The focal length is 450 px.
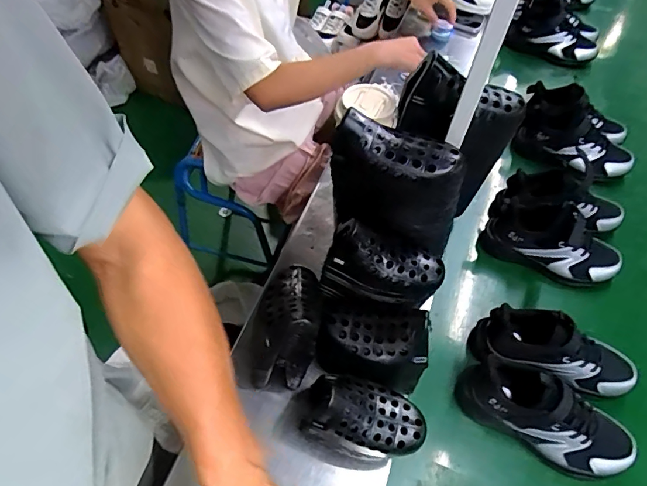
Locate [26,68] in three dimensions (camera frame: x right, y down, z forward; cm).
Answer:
(-14.3, -8.4, 21.8)

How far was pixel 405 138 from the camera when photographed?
50.7 cm

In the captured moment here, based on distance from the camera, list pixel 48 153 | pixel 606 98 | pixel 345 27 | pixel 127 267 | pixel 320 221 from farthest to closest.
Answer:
pixel 345 27 → pixel 606 98 → pixel 320 221 → pixel 127 267 → pixel 48 153

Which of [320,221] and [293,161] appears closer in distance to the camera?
[320,221]

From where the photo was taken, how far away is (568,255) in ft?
2.240

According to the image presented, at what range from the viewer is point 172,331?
1.117ft

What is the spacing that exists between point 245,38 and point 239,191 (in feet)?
1.357

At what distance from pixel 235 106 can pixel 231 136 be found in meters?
0.165

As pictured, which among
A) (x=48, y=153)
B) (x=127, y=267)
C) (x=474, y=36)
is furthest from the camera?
(x=474, y=36)

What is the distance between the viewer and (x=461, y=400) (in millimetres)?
590

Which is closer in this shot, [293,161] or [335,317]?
[335,317]

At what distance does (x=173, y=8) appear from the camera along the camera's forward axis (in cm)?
84.9

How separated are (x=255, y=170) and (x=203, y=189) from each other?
267 millimetres

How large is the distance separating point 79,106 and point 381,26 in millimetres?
1448

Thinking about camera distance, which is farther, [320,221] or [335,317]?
[320,221]

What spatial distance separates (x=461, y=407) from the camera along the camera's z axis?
1.944 ft

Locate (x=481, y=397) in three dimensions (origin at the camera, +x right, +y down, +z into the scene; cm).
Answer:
(19.8, 19.4, 56.5)

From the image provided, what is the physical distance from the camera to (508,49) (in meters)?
1.135

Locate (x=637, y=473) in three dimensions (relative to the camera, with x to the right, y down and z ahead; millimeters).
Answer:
(390, 286, 559)

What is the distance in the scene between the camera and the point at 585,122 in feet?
2.677

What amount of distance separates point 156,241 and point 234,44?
52.3cm

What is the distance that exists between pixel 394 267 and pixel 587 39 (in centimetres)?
91.3

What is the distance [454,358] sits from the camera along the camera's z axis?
63.6 centimetres
